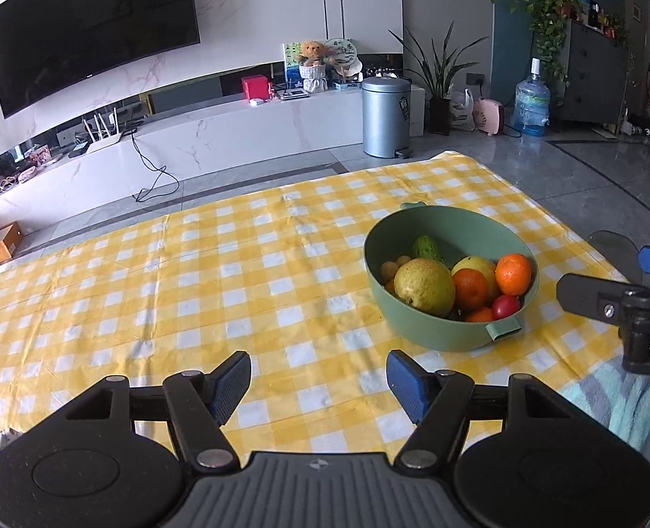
### depth from camera for the point at 67,157
I need it in cm. A rough figure will do.
142 cm.

### How long would a straight line from the point at 166,173 to the point at 397,235 be, in cm? A rough figure will do.
155 cm.

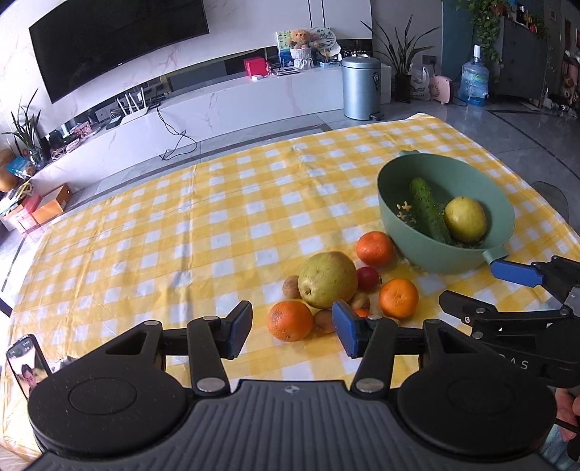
### depth from camera for the point at 499,111
I need it in cm. A rough figure will do.
170 cm.

### How long would a straight line from the point at 477,283 to the point at 145,276 be, in cm? A rough figure will do.
47 cm.

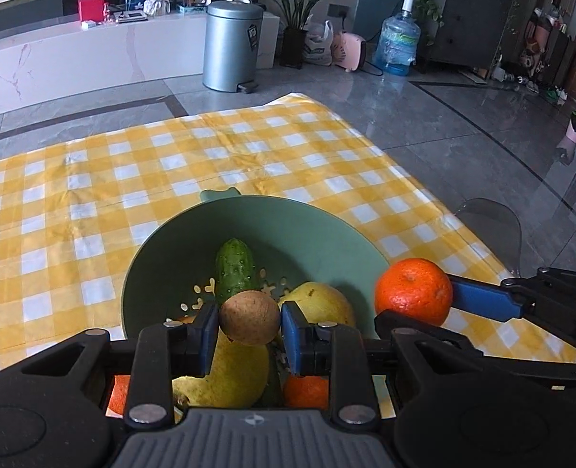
### depth from camera for the point at 427,321
I need it in cm. A rough figure will do.
16 cm.

### How long would a straight line from the point at 464,259 to the point at 383,69 be, in cm? A rough figure will do.
218 cm.

